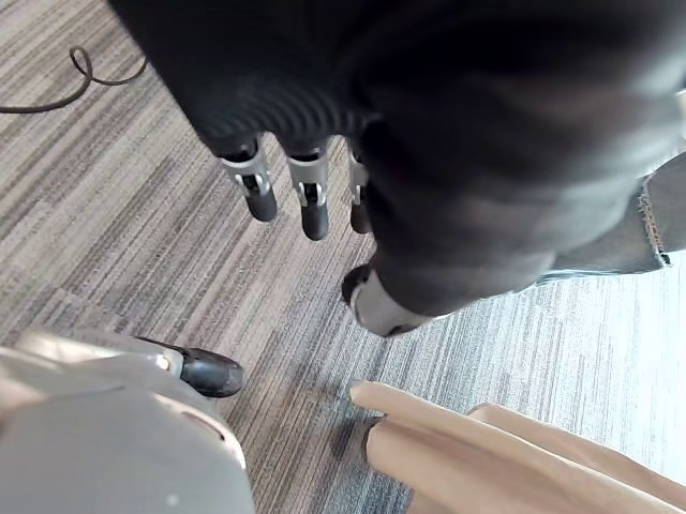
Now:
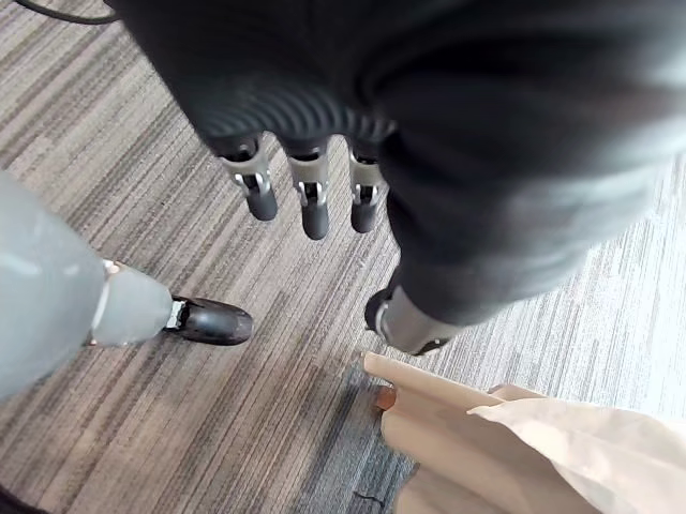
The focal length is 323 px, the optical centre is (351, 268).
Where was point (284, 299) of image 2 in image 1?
[277, 338]
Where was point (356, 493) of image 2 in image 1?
out of view
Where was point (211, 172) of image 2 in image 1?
[203, 223]
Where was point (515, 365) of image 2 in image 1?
[505, 386]
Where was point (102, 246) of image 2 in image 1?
[101, 301]
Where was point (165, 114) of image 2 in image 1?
[159, 172]
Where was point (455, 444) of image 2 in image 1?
[446, 473]
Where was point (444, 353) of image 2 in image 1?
[436, 379]
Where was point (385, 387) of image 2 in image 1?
[379, 417]
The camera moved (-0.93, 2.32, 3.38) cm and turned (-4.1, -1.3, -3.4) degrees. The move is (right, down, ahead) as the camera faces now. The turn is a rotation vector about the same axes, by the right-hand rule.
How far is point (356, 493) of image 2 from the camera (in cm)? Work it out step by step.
Match in image 1: out of view, so can't triangulate
Depth ≈ 57.3 cm
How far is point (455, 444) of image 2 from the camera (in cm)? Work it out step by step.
Match in image 1: (446, 473)
Lens distortion: small
Corrected for the turn = (446, 473) rotated by (4.1, 1.3, 3.4) degrees = (439, 448)
Shift in x = 439 - 455 = -16 px
Pixels from centre = 439 - 351 = 88 px
Depth = (focal length * move right - pixels from centre * move ahead) / shift = (323 * (-0.93) - 88 * 3.38) / (-16) = (-300.39 - 297.44) / (-16) = -597.83 / (-16) = 37.4 cm
